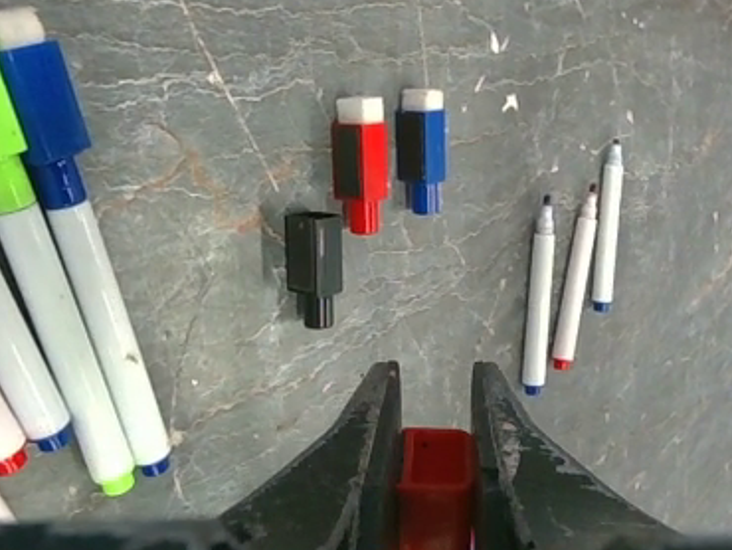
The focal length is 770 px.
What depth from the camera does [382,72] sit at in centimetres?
24.6

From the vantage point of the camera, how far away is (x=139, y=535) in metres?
0.036

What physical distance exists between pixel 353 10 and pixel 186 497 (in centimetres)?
14.7

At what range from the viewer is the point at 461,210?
0.287 metres

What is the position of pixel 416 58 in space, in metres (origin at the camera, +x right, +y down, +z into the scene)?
(0.017, -0.072, 0.256)

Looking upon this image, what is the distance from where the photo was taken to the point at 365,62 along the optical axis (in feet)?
0.784

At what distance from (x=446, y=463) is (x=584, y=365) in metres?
0.281

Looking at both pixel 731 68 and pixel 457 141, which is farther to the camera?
pixel 731 68

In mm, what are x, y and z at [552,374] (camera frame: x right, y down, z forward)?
(89, 47, 360)

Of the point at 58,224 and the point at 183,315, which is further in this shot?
the point at 183,315

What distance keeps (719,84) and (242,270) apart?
0.379 m

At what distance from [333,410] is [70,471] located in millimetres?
87

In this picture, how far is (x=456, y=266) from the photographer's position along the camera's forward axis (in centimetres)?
28.9

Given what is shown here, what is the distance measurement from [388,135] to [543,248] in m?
0.104

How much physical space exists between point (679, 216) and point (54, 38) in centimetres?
37.9

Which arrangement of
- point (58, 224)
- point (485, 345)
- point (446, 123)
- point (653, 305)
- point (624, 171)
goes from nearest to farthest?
point (58, 224) → point (446, 123) → point (485, 345) → point (624, 171) → point (653, 305)

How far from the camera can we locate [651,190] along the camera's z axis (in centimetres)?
41.4

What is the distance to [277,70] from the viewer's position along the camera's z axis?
0.216m

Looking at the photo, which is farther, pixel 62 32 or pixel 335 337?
pixel 335 337

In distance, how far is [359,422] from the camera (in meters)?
0.108

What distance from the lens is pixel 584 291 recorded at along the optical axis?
369 mm

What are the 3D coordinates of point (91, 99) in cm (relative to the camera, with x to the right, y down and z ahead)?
(-6.1, -3.9, 17.9)

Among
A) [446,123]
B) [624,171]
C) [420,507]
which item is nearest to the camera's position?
[420,507]
